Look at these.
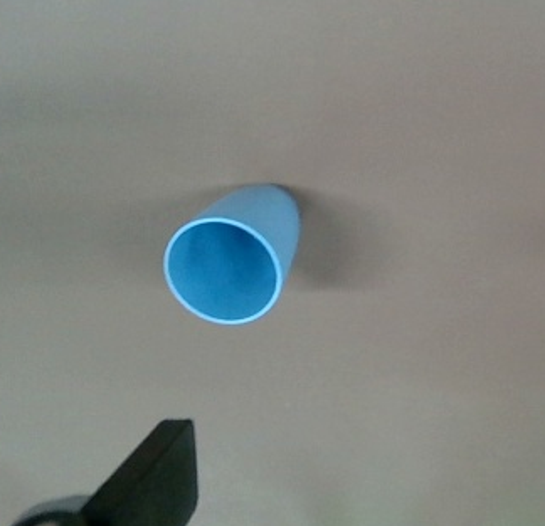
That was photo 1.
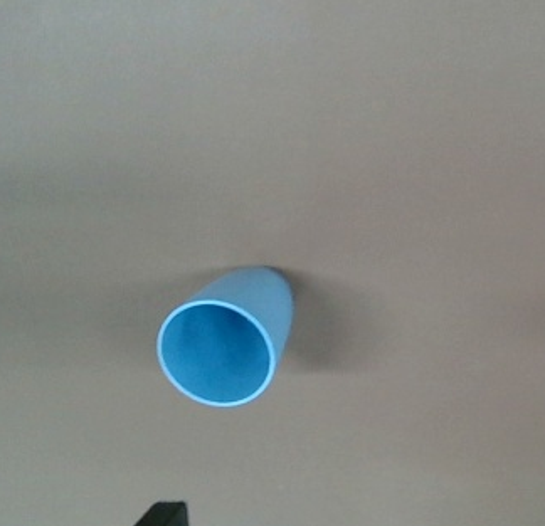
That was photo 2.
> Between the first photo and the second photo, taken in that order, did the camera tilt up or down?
up
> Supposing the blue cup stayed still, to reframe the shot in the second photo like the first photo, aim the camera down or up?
down
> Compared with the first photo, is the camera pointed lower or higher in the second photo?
higher
